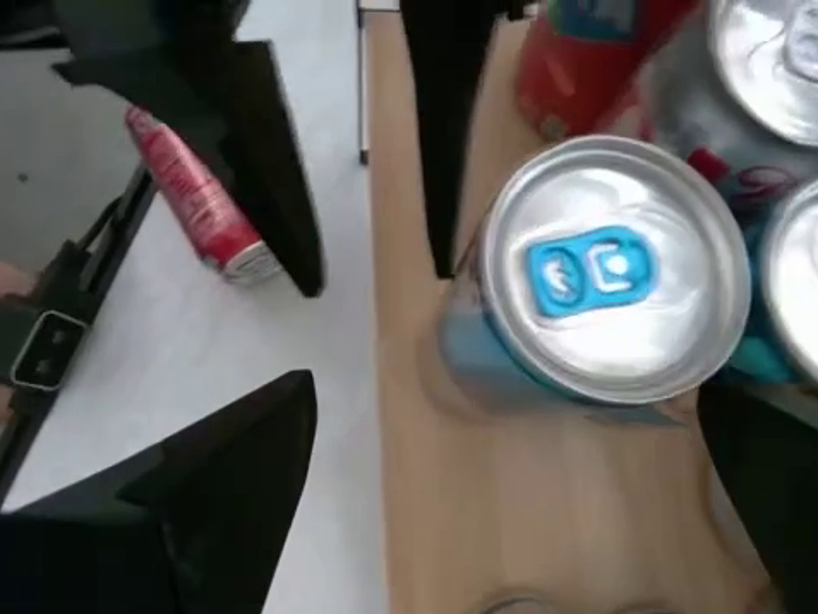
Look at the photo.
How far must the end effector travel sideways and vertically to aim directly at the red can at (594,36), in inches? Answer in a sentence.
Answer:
Adjust 1.5 in right and 3.0 in up.
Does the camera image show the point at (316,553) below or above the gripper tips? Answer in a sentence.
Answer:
In the camera image, the point at (316,553) is below the gripper tips.
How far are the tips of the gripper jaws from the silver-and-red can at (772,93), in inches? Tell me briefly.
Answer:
Close to 3.9 in.
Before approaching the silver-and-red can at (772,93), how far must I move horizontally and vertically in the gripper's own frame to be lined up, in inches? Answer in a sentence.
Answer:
You'd move 2.6 in right and 2.3 in up.
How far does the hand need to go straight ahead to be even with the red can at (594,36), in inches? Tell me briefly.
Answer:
4.4 in from the fingertips.
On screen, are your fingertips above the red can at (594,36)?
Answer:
No.
